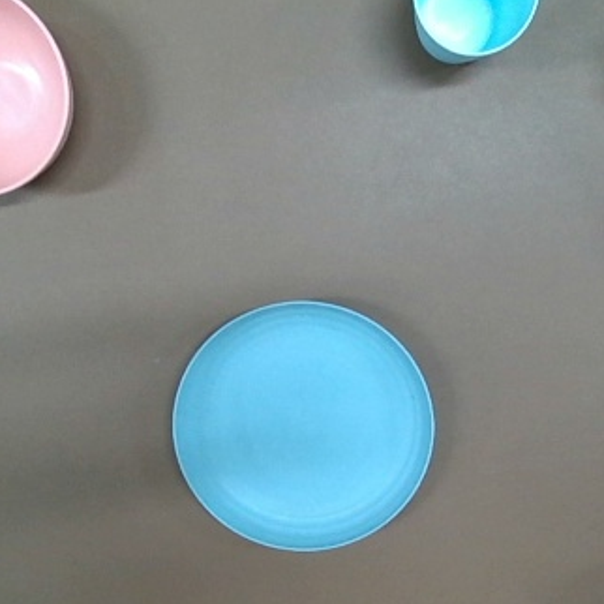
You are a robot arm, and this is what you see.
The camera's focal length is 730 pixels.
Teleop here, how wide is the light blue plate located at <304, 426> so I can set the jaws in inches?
7.9

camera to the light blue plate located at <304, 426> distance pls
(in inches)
22.8

